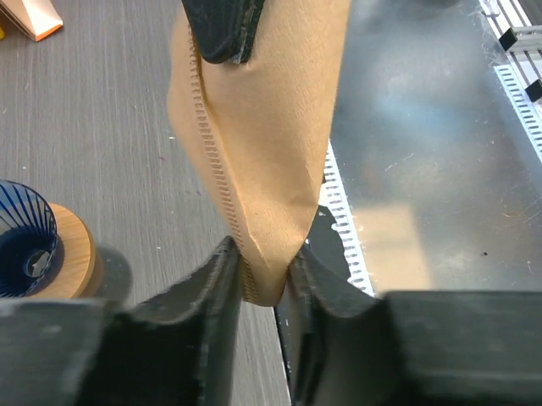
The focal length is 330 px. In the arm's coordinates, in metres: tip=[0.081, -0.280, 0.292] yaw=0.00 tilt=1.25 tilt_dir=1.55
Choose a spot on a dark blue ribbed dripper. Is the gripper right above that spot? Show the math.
Dark blue ribbed dripper: pixel (27, 217)
Spot straight below the gripper: (264, 245)
Error right in the image ≈ -0.177 m
Error up in the image ≈ 0.046 m
Image right, in the arm's axes = (cos(yaw), sin(yaw)) = (cos(0.00), sin(0.00)) = (1.000, 0.000)
Image up, in the arm's axes = (-sin(yaw), cos(yaw)) = (0.000, 1.000)
Move = error right × image right + error up × image up = -0.177 × (1.000, 0.000) + 0.046 × (0.000, 1.000) = (-0.177, 0.046) m
New position = tip + move = (0.081, -0.280) + (-0.177, 0.046) = (-0.096, -0.234) m
Distance to move = √((-0.177)² + 0.046²) = 0.183 m
Lined up (within 0.02 m)? 0.183 ≥ 0.02, so no
